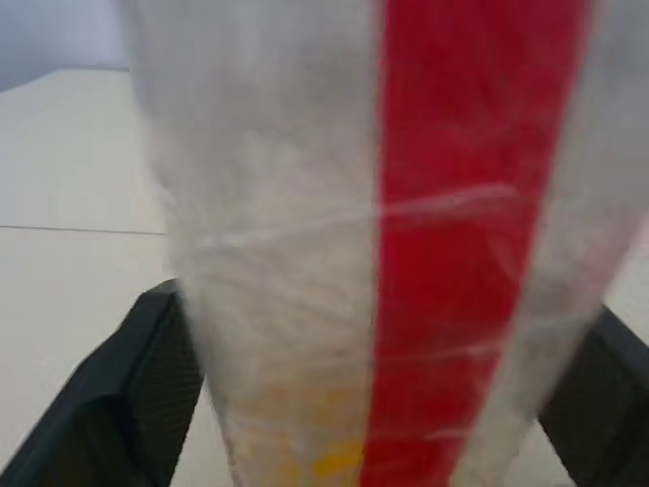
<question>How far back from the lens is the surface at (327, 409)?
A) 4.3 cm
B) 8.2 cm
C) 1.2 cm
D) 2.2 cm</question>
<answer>B</answer>
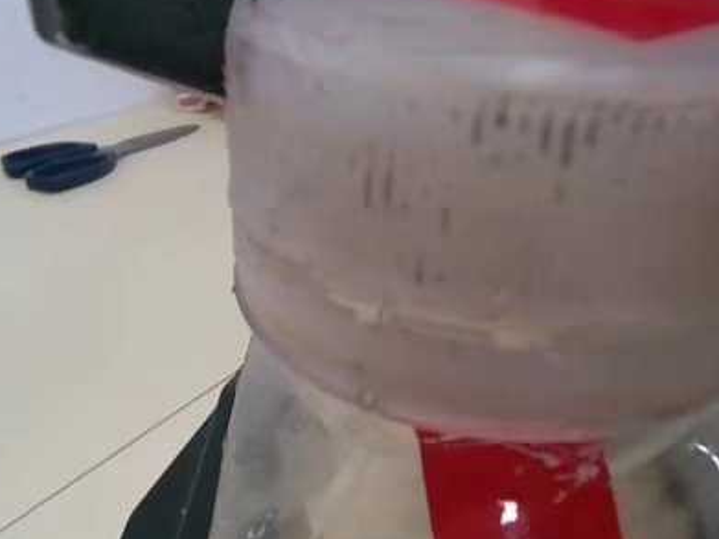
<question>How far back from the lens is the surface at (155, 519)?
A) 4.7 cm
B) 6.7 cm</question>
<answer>B</answer>
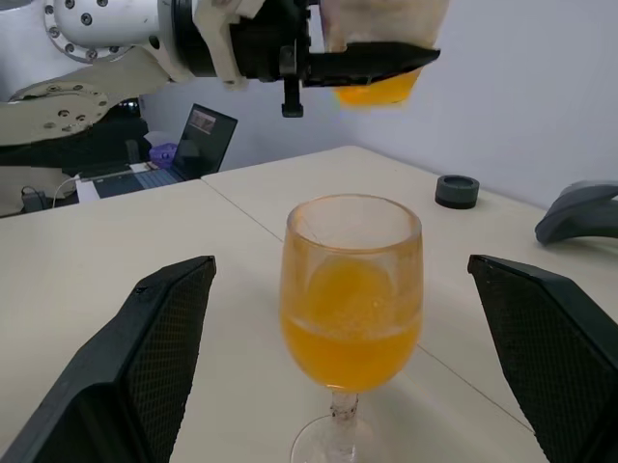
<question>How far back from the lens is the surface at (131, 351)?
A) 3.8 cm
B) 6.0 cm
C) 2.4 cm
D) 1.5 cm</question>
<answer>B</answer>
